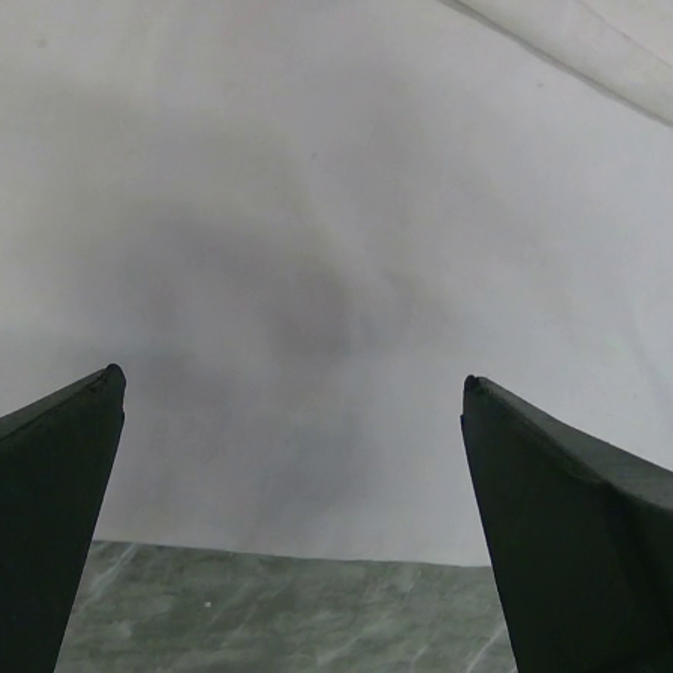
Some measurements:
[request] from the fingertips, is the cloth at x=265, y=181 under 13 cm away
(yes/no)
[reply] yes
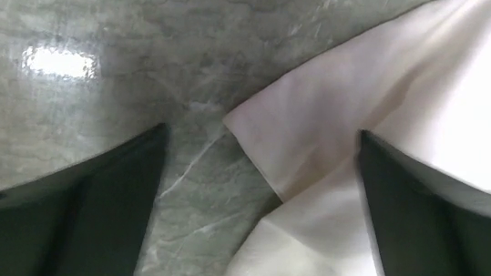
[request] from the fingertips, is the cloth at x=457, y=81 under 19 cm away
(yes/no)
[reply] yes
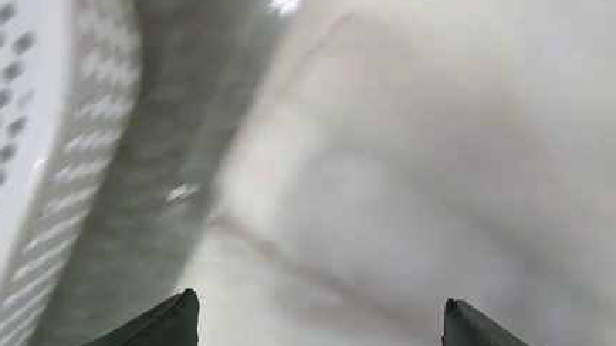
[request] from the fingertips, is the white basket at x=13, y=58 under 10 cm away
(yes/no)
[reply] no
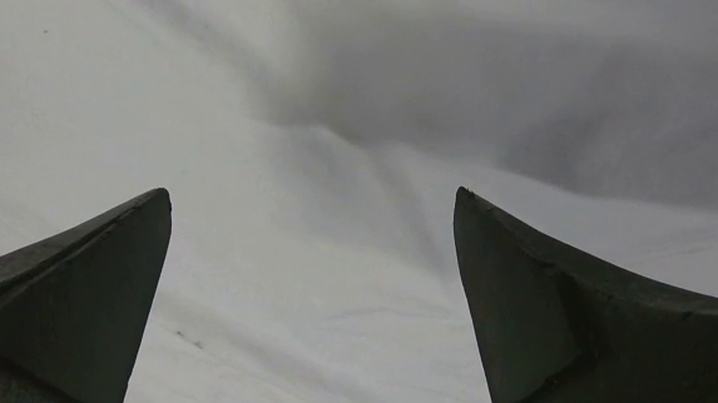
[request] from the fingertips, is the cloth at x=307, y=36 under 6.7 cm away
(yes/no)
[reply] yes
